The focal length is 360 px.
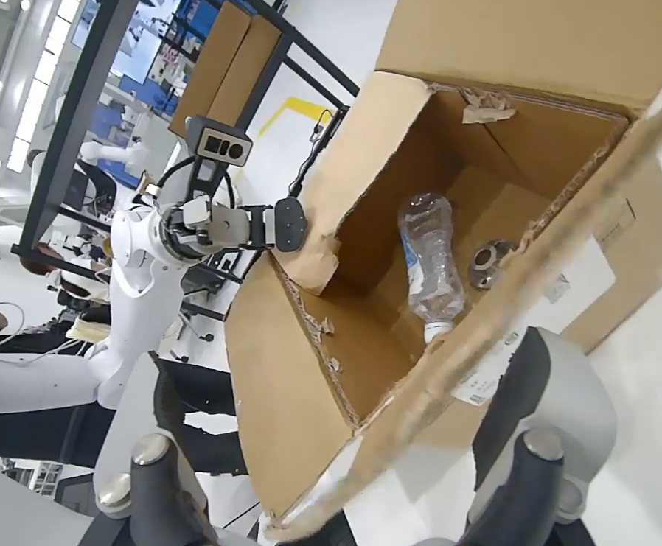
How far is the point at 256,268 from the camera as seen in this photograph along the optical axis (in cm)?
46.7

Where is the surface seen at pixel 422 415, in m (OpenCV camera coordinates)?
(0.052, 0.084, 0.196)

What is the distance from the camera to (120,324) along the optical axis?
0.540 m

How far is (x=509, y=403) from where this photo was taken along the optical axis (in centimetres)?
8.1

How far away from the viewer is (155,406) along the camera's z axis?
8.9cm

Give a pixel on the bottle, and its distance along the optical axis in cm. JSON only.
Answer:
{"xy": [431, 259], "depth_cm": 39.8}

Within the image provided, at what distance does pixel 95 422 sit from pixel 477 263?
0.844 m

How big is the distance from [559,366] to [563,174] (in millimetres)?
261

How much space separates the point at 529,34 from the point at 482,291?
231 mm

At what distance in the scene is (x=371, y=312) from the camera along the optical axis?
0.467 meters

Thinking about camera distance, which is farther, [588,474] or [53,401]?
[53,401]

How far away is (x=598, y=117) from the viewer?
183 millimetres

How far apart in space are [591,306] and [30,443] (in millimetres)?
1004

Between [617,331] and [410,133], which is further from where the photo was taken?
[410,133]

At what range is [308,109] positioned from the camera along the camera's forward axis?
8.017ft

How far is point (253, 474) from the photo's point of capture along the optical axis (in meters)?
0.296

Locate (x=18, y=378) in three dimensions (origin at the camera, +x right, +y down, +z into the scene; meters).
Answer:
(-0.448, 0.151, 0.503)

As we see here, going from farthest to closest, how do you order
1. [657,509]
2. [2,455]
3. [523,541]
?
[2,455] > [657,509] > [523,541]
